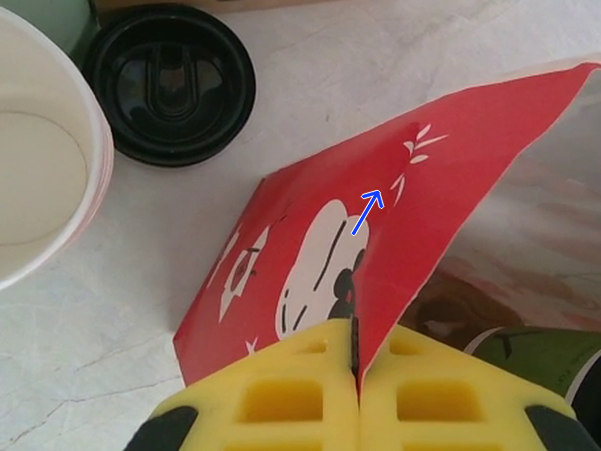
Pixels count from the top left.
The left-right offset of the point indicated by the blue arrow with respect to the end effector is 4 mm to the right.
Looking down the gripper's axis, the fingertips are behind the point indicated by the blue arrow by 35 mm.
